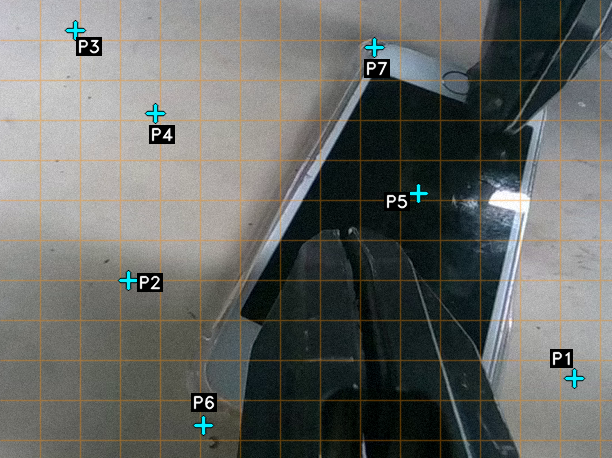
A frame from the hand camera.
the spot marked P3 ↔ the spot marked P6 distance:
0.13m
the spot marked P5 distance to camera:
0.12m
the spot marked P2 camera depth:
0.10m
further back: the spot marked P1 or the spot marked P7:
the spot marked P7
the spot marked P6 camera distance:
0.09m
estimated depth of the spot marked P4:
0.13m
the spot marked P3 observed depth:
0.14m
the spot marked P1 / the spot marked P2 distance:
0.10m
